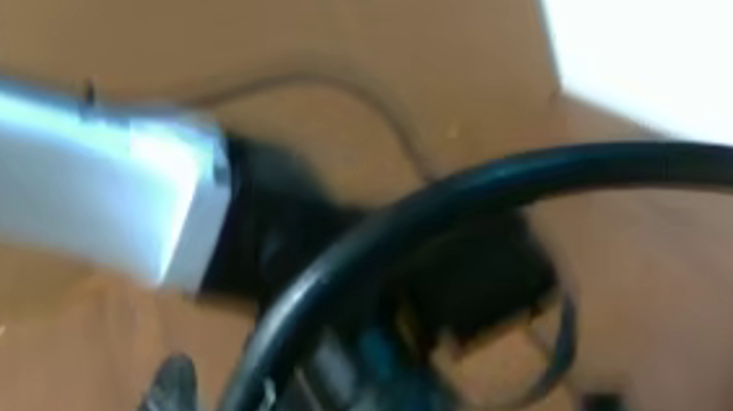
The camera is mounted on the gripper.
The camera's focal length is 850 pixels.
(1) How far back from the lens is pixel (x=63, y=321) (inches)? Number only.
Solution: 35.8
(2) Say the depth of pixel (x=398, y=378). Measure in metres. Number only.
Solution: 0.370
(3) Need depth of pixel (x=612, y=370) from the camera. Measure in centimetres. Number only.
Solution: 64.9
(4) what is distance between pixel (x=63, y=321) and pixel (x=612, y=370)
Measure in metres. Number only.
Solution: 0.566
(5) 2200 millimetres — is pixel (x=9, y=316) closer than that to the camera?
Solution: yes
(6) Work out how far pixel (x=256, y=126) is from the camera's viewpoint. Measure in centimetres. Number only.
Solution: 96.2
